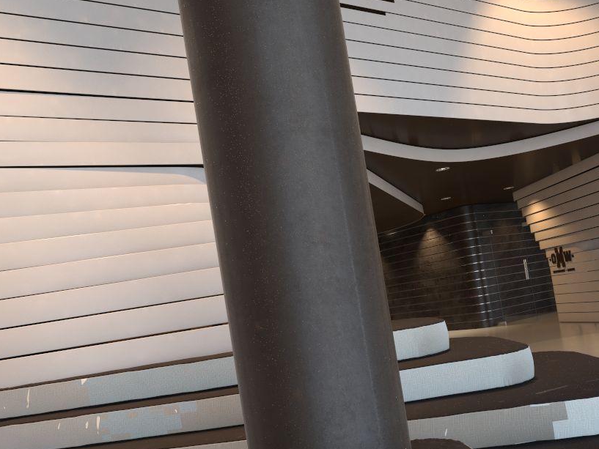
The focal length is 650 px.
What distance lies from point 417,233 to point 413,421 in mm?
12631

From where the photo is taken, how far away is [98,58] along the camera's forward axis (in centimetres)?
498

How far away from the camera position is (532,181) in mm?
11995

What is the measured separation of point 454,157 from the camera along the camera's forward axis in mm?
8824

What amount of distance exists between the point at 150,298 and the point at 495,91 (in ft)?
17.6

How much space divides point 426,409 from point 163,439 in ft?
4.38

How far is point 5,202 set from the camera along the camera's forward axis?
4.32m

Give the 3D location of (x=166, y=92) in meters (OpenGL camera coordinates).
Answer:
(-1.05, 1.03, -5.25)

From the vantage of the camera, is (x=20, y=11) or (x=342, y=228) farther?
(x=20, y=11)

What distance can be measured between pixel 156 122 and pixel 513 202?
9.90m

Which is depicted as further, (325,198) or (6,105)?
(6,105)

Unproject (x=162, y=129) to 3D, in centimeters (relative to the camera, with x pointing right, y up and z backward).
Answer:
(-107, 74, -517)

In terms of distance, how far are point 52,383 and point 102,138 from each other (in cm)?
198

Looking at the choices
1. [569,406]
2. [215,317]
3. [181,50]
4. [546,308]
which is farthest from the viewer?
[546,308]

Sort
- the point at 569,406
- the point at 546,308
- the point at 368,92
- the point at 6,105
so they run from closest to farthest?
1. the point at 569,406
2. the point at 6,105
3. the point at 368,92
4. the point at 546,308

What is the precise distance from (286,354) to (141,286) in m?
2.85

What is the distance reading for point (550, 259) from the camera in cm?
1226

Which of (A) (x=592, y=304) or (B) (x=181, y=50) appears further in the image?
(A) (x=592, y=304)

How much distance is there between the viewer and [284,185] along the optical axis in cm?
135

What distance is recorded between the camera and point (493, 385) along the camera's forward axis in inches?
121

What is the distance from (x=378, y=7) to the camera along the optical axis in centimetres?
683

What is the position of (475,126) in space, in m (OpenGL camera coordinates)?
(2.09, 1.16, -7.77)

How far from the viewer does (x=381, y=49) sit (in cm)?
674
